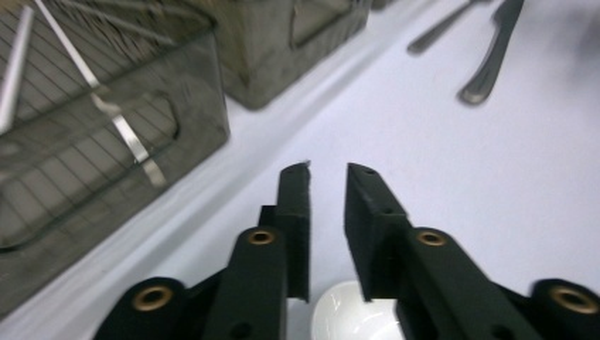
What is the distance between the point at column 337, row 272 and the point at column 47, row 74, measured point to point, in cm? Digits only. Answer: 23.9
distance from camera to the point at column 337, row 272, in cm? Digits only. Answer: 15.7
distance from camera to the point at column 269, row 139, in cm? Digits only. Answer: 20.2
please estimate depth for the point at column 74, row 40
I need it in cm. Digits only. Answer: 23.7
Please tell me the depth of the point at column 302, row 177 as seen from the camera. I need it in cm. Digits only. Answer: 10.0
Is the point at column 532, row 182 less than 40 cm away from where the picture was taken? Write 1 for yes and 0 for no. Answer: 1
